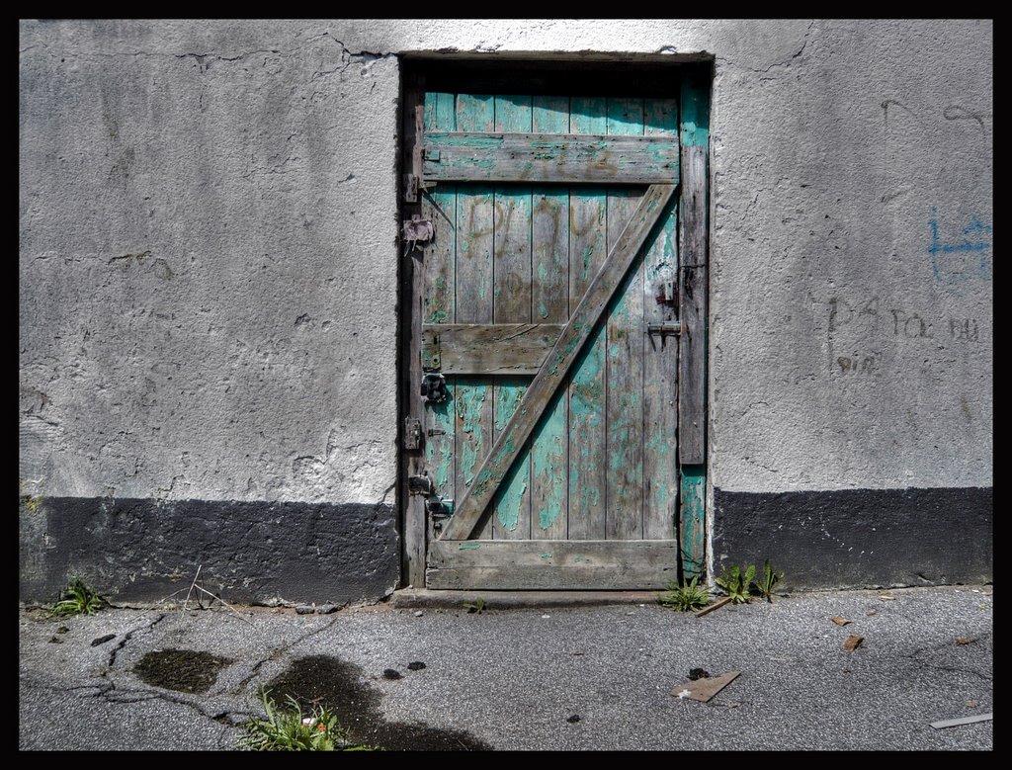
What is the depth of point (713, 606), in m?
3.551
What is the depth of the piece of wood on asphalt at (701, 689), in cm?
285.0
